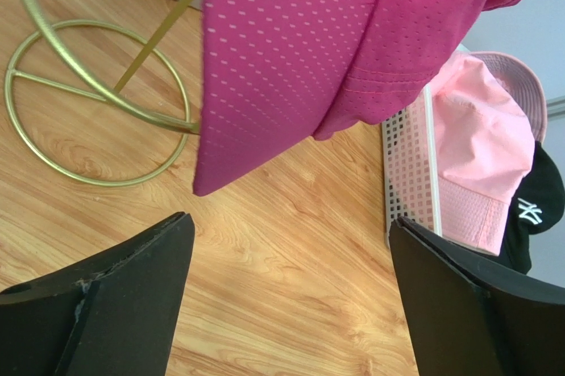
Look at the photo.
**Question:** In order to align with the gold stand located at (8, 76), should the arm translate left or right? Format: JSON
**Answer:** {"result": "left"}

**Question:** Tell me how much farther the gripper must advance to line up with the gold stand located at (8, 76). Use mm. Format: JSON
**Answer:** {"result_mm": 148}

